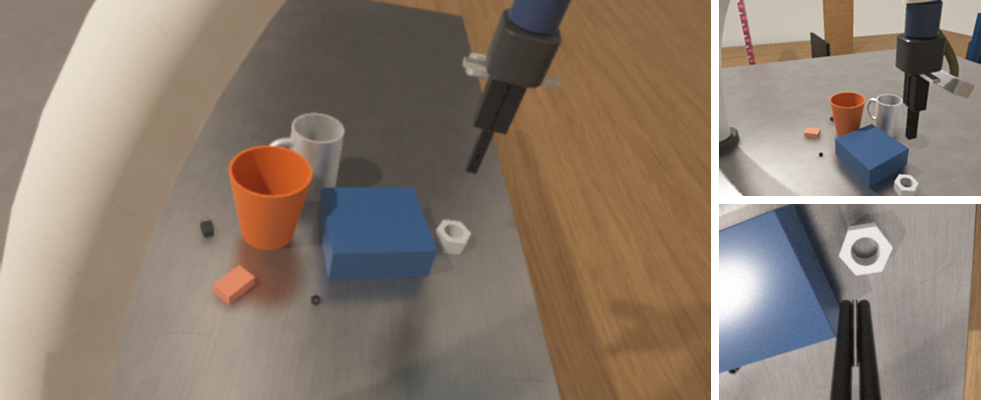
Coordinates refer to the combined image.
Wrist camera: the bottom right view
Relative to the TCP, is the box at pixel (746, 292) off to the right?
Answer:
no
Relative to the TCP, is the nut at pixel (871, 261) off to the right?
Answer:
yes
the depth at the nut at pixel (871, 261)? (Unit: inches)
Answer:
7.8 inches
